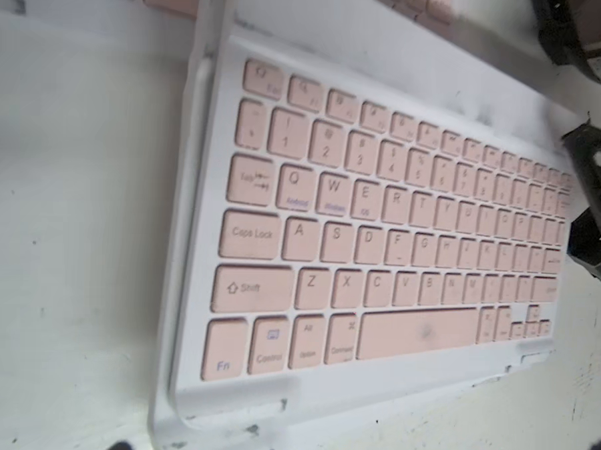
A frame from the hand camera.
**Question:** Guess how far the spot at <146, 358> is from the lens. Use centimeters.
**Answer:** 18.4 cm

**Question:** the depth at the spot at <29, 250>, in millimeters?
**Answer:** 159 mm

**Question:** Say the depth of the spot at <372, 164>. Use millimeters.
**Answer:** 180 mm

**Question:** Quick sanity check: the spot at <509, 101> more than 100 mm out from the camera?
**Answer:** yes

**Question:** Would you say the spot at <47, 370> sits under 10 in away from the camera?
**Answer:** yes

